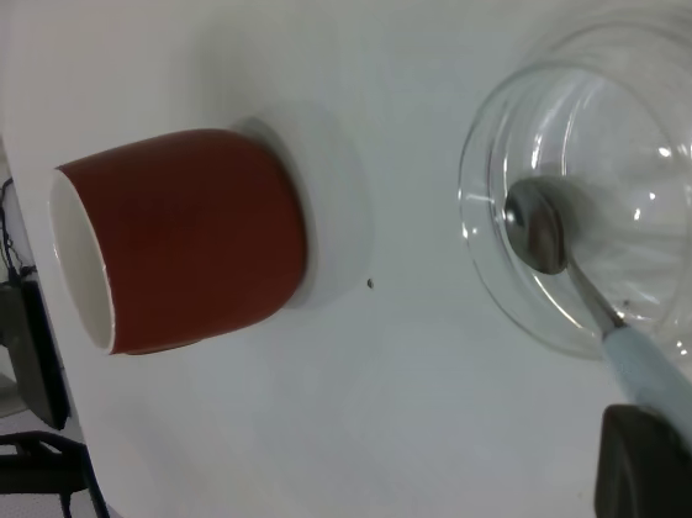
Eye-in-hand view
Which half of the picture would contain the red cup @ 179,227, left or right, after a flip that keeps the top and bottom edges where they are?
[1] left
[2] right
2
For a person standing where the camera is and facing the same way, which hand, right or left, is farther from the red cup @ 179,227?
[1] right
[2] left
1
